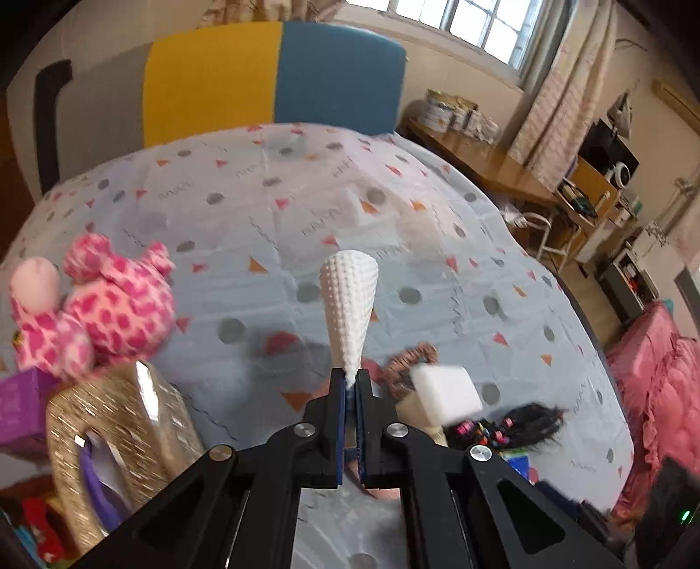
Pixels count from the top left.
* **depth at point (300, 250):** 35.4cm
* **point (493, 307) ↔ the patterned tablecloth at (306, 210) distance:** 32.4cm
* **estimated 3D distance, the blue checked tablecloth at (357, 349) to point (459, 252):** no blue checked tablecloth in view
